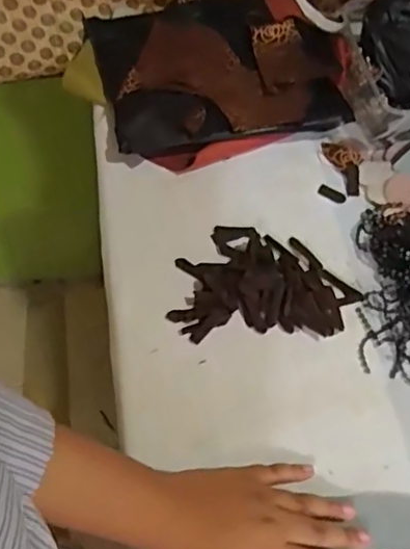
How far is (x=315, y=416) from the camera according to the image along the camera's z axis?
510 mm

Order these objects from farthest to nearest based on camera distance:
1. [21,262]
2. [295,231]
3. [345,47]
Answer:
1. [21,262]
2. [345,47]
3. [295,231]

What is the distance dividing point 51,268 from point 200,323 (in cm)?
89.8

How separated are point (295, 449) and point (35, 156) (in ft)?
2.249

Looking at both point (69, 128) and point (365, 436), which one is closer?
point (365, 436)

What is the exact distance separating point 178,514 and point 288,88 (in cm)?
42.7

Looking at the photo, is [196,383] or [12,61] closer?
[196,383]

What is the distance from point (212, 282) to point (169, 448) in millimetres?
148

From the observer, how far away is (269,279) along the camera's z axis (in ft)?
1.756

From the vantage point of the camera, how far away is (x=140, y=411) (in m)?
0.483

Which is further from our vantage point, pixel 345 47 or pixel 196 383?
pixel 345 47

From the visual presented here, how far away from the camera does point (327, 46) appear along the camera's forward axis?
0.681 meters

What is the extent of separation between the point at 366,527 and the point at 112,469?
196 millimetres

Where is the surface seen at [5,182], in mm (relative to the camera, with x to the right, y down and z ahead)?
(-364, -168, 1039)

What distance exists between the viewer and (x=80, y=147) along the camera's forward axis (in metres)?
0.982

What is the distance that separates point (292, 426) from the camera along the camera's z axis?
50.2 centimetres

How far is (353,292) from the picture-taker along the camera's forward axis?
1.854 feet

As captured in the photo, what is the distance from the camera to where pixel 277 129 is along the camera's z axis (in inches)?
24.12

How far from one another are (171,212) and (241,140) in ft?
0.348

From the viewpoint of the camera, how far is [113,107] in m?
0.616

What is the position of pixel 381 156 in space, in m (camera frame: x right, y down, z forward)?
(0.182, -0.127, 0.652)

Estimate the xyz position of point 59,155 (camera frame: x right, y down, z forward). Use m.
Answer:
(-0.251, -0.206, 0.990)

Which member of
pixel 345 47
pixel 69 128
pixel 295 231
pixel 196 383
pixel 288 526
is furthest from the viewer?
pixel 69 128
